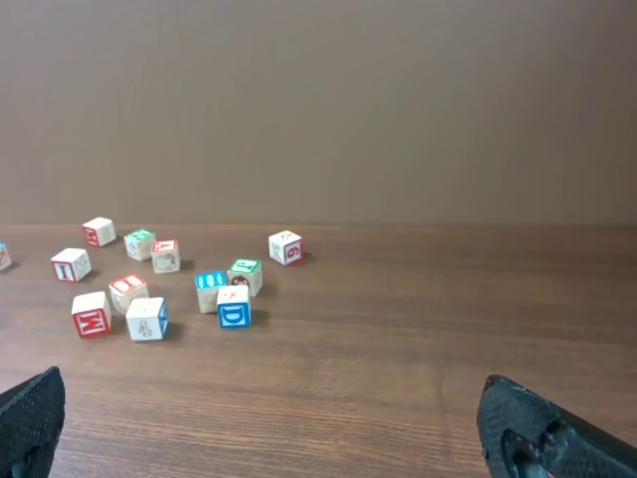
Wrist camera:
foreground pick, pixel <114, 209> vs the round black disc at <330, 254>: Round black disc not found.
the red-printed cube at <92, 315> distance to camera (inches): 15.7
